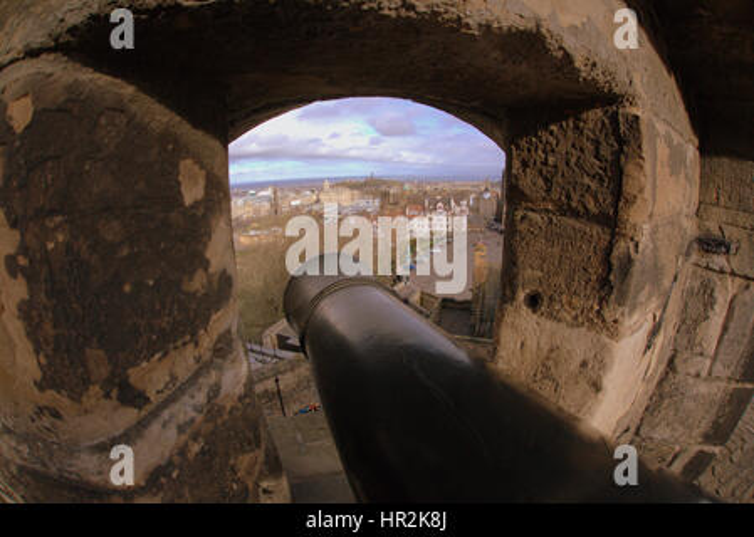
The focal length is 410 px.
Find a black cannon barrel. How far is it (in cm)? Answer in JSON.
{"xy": [442, 413], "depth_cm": 84.3}
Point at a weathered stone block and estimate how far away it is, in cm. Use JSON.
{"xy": [561, 267], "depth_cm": 141.1}
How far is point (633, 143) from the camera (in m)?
1.141
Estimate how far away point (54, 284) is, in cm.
76.8
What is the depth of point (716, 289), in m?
1.766
